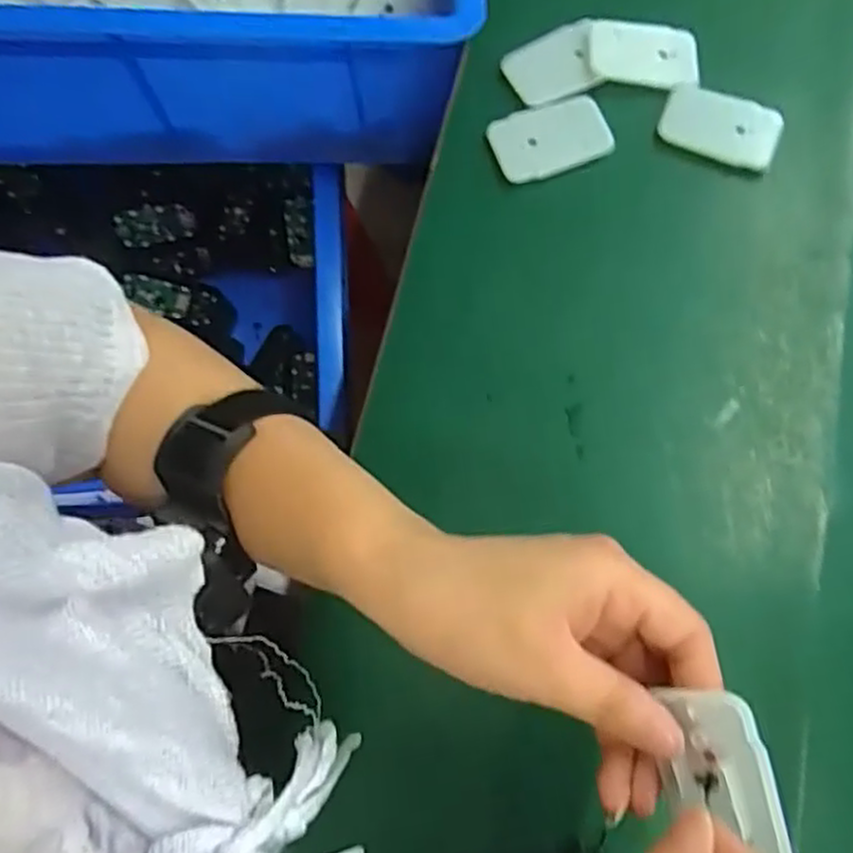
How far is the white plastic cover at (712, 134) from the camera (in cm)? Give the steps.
Edge pixels: (663, 107), (777, 147)
Real span ≈ 7.3 cm
Span in pixels = √((777 - 663)² + (147 - 107)²) = 121 px
Focal length ≈ 730 px
Depth = focal length · real span / span in pixels = 730 · 7.3 / 121 = 44.0 cm
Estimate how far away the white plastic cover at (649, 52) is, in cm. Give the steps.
Edge pixels: (586, 48), (698, 63)
Real span ≈ 7.0 cm
Span in pixels = √((698 - 586)² + (63 - 48)²) = 113 px
Depth = focal length · real span / span in pixels = 730 · 7.0 / 113 = 45.2 cm
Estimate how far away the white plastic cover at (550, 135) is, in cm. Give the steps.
Edge pixels: (494, 159), (605, 119)
Real span ≈ 7.1 cm
Span in pixels = √((605 - 494)² + (159 - 119)²) = 118 px
Depth = focal length · real span / span in pixels = 730 · 7.1 / 118 = 43.9 cm
